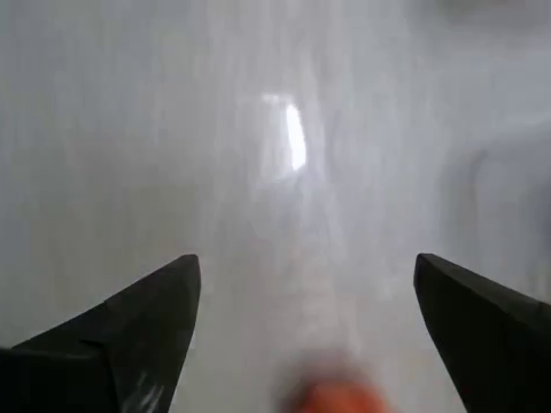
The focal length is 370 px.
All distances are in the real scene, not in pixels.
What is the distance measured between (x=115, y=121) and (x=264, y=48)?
0.110 metres

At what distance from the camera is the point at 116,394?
0.062 m

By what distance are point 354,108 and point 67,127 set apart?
0.629 ft

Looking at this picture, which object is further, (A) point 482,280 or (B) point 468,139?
(B) point 468,139

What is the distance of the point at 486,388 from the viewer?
2.98 inches

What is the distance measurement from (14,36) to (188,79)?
108mm

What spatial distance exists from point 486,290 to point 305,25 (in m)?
0.225

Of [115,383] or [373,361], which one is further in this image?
[373,361]

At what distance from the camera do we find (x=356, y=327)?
0.277 meters

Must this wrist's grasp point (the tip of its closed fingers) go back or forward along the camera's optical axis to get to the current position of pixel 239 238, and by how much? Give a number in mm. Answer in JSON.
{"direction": "forward", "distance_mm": 149}

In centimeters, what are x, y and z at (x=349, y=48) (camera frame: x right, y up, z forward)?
(5.1, 11.0, 25.8)

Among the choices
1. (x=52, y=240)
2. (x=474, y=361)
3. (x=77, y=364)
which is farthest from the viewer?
(x=52, y=240)

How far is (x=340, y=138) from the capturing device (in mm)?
263

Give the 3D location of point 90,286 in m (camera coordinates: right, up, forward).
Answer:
(-0.124, -0.053, 0.246)

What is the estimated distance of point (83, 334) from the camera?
6.2 centimetres

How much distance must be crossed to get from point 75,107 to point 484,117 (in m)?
0.288

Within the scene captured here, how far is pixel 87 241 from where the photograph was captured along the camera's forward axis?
24.3cm

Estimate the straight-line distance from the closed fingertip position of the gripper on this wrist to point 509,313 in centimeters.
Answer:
5.3

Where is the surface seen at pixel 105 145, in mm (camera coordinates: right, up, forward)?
(-111, 40, 240)

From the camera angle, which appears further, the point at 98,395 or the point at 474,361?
the point at 474,361

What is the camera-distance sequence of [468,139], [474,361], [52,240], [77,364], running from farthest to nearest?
1. [468,139]
2. [52,240]
3. [474,361]
4. [77,364]

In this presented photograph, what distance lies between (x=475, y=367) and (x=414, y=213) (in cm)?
20.8

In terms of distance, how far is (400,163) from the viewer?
27.1 cm

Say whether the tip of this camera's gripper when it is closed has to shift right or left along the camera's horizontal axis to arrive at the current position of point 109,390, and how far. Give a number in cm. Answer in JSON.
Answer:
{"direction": "left", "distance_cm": 3.7}

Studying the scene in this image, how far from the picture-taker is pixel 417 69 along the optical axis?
10.49 inches

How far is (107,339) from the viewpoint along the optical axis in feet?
0.198

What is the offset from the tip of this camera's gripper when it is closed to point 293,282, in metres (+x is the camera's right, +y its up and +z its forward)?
(0.003, -0.035, 0.158)
